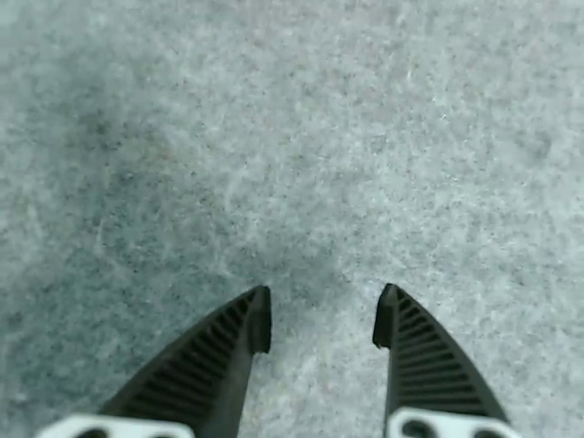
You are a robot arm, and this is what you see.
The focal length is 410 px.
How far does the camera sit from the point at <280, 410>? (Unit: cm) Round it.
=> 14 cm.
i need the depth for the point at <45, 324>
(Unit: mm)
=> 135 mm.
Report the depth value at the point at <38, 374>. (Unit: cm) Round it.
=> 13 cm.
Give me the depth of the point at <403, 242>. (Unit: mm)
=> 161 mm.
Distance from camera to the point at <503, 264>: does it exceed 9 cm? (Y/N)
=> Y.
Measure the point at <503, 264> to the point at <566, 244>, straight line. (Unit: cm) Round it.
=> 3 cm.
